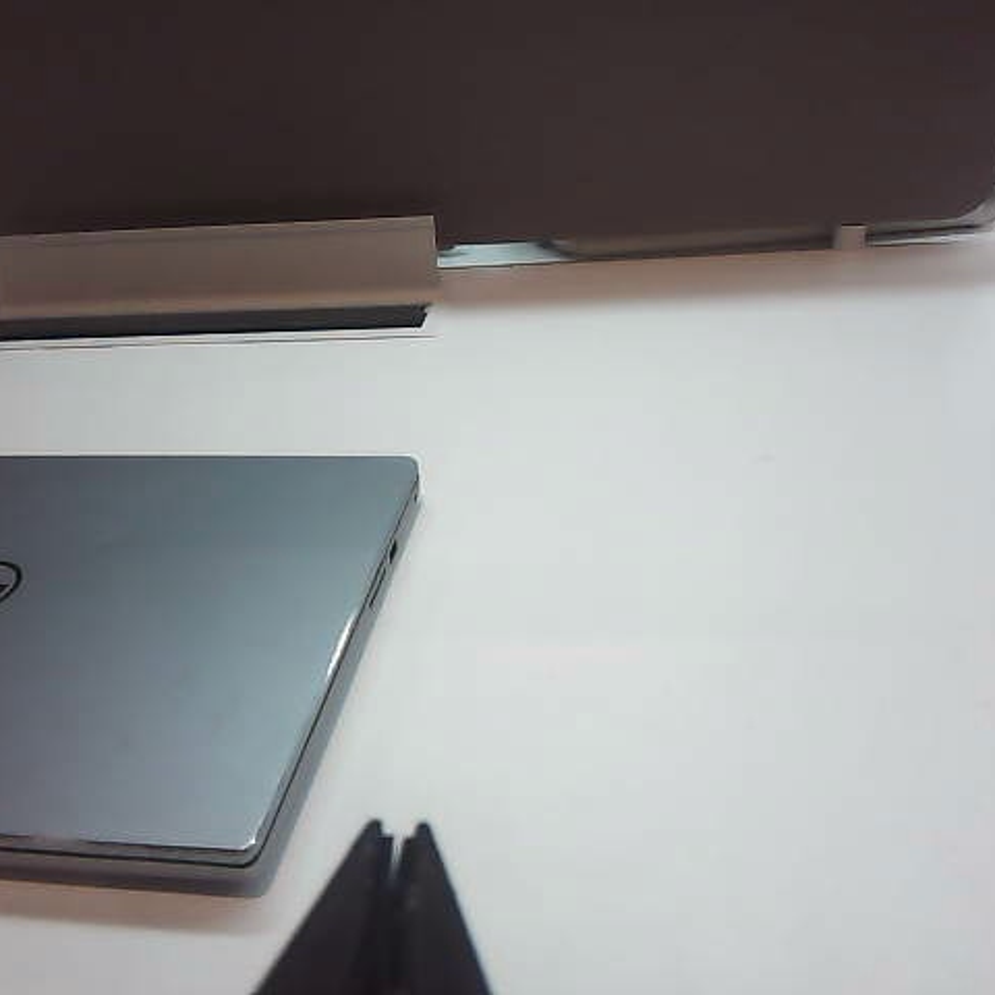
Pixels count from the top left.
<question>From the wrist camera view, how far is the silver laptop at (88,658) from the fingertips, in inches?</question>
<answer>10.9</answer>
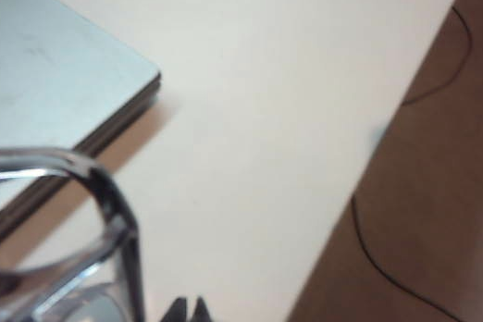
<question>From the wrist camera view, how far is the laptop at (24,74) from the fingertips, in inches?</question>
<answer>5.3</answer>
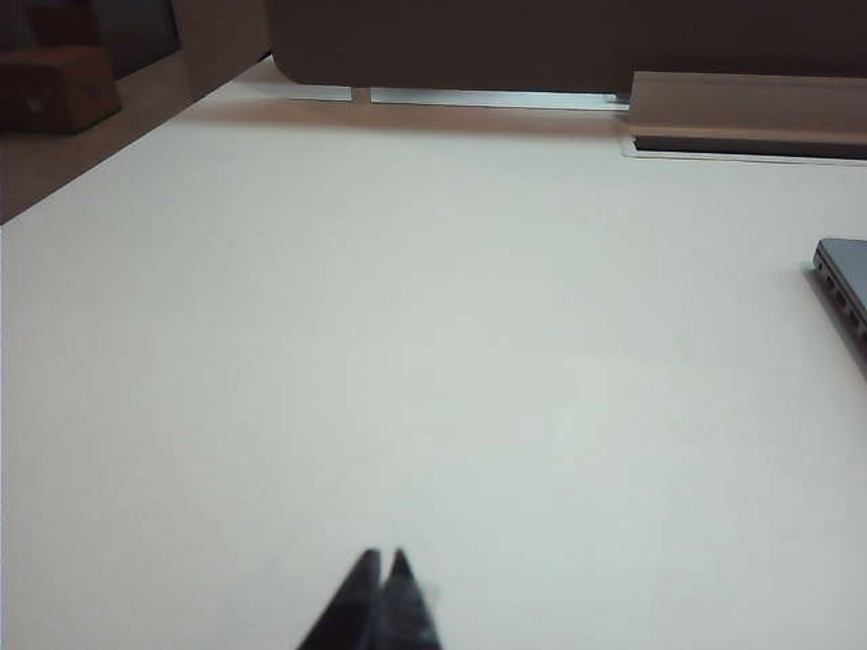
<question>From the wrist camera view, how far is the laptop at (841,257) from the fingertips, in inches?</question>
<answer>16.0</answer>
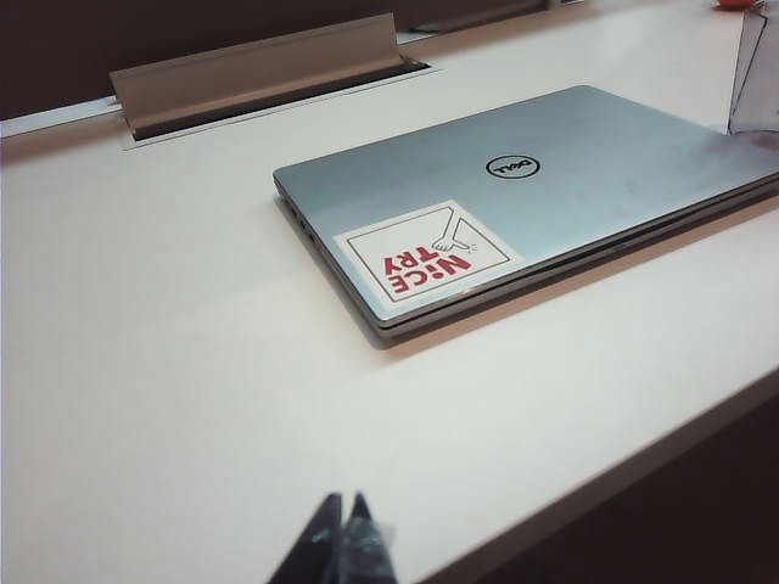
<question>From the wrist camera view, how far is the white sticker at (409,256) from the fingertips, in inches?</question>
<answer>9.9</answer>
